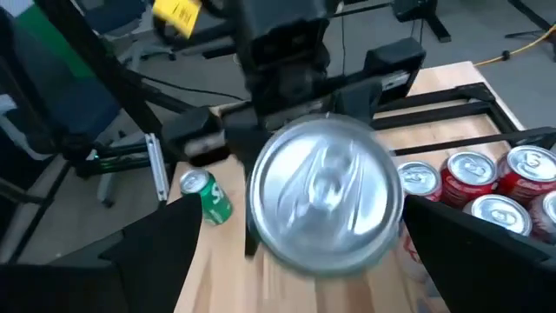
**A vertical line sweeps across the photo from right to left. Which does it reach last, the silver-topped aluminium beverage can at pixel (325, 194) or the green can at pixel (197, 182)?**
The green can.

**Counting everything to the gripper's left as seen by the camera, is the green can at pixel (197, 182) one of the things counted?**
Yes.

**Which would a tape measure from the camera show a smaller reading for, the green can at pixel (197, 182) or the silver-topped aluminium beverage can at pixel (325, 194)?**
The silver-topped aluminium beverage can.

